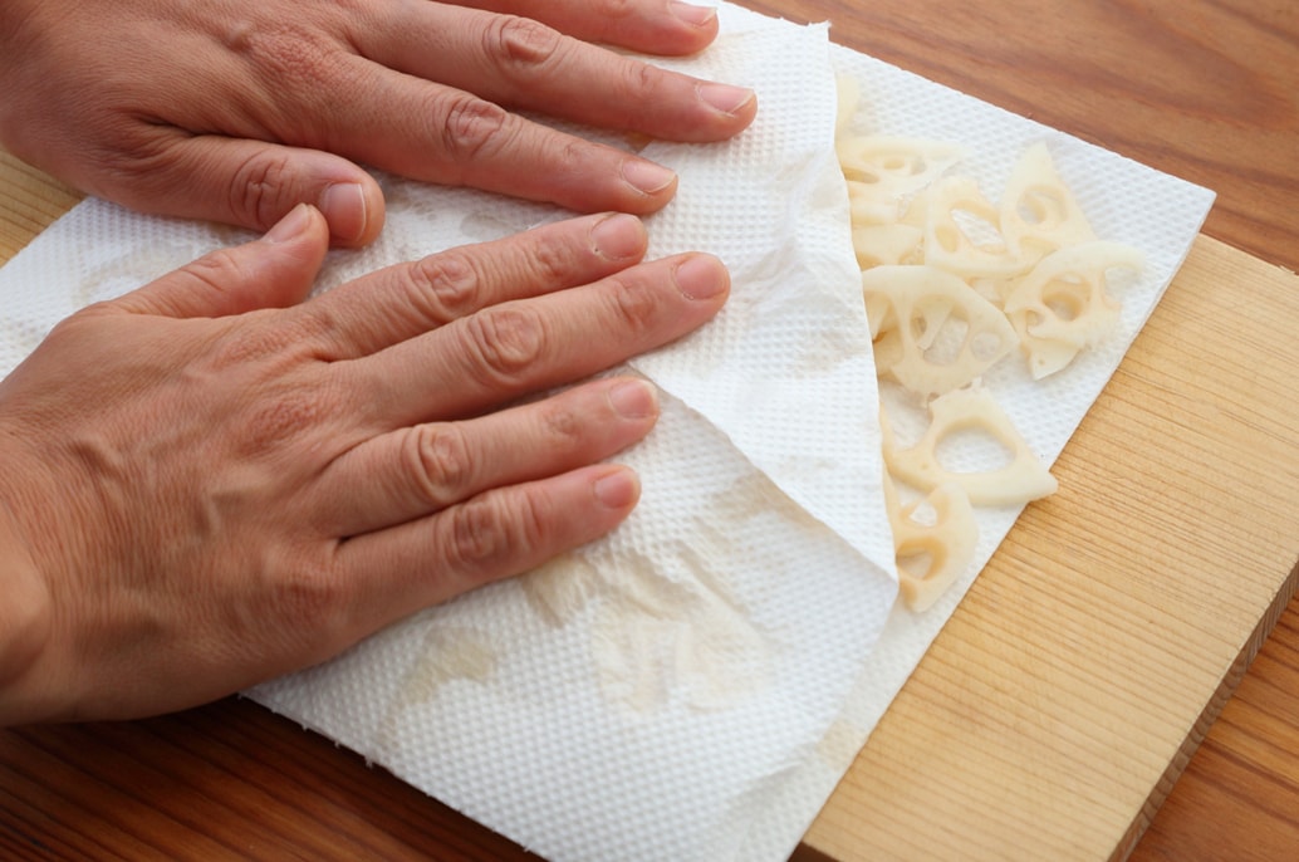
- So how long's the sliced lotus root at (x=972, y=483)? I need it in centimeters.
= 3.8
